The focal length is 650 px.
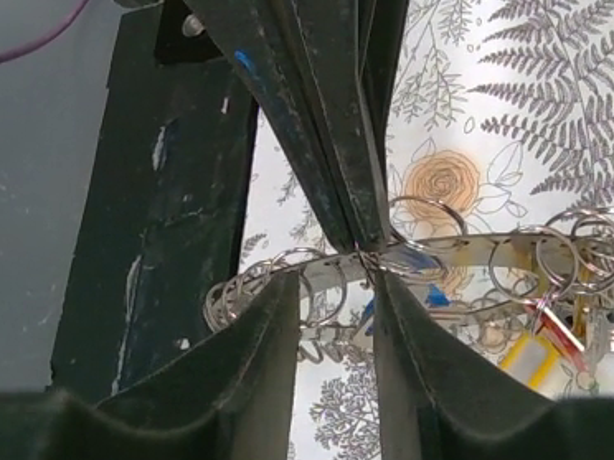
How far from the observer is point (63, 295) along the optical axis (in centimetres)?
41.7

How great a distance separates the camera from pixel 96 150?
0.45 m

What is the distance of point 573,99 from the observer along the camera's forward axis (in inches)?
12.02

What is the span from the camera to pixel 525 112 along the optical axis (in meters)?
0.31

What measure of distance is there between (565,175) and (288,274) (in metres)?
0.20

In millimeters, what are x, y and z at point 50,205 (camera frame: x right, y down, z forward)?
(-175, -17, 452)

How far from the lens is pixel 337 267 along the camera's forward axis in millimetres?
163

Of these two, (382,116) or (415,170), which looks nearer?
(382,116)

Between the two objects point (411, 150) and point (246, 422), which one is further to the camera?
point (411, 150)

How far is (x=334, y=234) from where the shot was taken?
14.3 centimetres

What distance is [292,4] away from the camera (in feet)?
0.39

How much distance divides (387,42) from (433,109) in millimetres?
187

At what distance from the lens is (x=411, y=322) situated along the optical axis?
0.11m

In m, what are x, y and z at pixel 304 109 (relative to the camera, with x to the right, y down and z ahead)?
(0.000, -0.024, 0.130)

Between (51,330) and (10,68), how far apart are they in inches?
9.46

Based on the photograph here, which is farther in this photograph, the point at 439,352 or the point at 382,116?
the point at 382,116

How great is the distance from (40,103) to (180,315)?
231 mm
